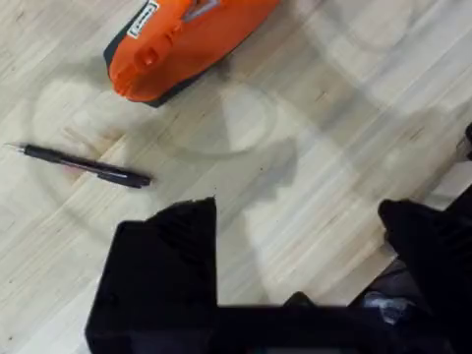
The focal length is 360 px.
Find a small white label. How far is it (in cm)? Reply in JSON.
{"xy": [136, 26], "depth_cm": 32.4}
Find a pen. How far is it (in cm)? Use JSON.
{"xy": [112, 173], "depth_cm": 38.0}
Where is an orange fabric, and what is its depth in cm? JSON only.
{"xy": [177, 47], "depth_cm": 29.9}
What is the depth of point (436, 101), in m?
0.45
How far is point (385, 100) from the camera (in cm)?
43.7
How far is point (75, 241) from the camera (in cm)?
39.2
